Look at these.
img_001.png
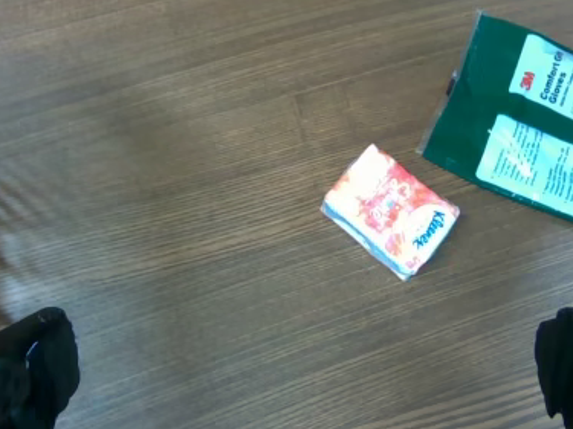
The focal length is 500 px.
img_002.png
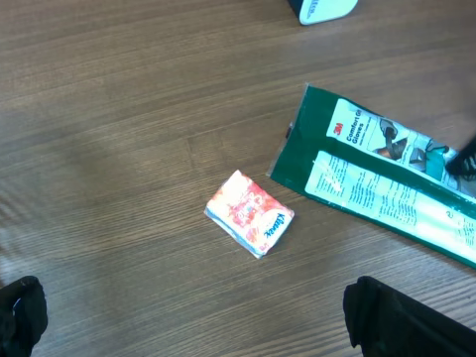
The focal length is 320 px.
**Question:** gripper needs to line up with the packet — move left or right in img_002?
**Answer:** Right

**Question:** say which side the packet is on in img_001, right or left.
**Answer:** Right

